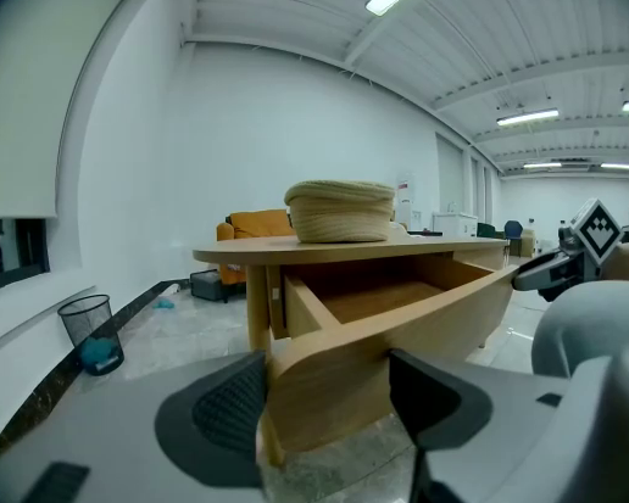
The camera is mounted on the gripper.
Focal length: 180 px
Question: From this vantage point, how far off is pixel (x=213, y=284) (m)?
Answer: 1.19 m

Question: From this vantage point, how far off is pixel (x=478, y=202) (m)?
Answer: 3.94 m

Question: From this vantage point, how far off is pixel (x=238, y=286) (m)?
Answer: 1.39 m

